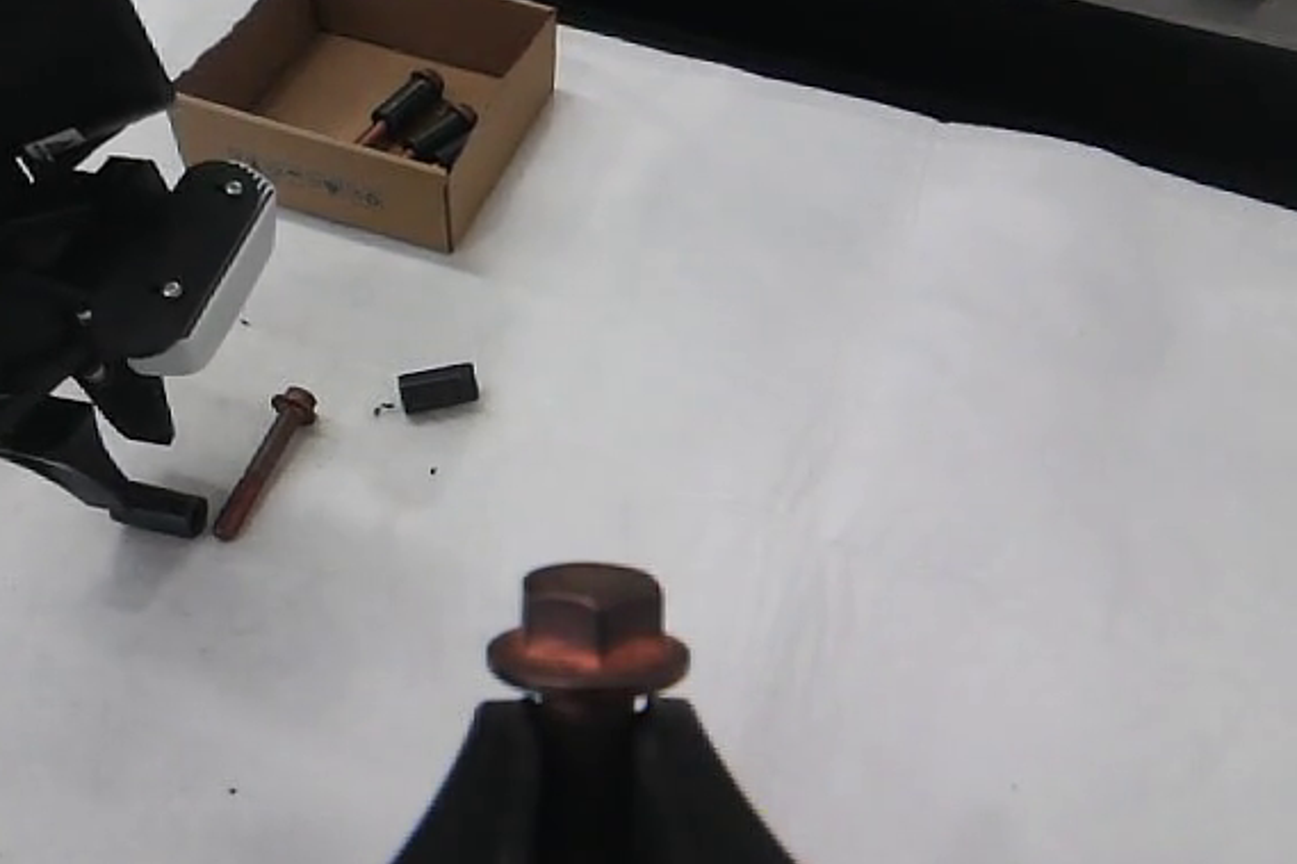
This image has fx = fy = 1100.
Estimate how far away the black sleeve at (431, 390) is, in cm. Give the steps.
True size ≈ 3.5 cm
Edge pixels: (399, 396), (475, 382)
Apparent size = √((475 - 399)² + (396 - 382)²) = 77 px
Distance = focal length · true size / apparent size = 1100 · 3.5 / 77 = 50.0 cm
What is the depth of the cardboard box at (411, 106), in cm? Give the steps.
True size ≈ 16.9 cm
Edge pixels: (209, 48), (524, 139)
Apparent size = √((524 - 209)² + (139 - 48)²) = 328 px
Distance = focal length · true size / apparent size = 1100 · 16.9 / 328 = 56.7 cm
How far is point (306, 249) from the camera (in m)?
0.565
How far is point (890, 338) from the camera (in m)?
0.543
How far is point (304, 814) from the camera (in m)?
0.401
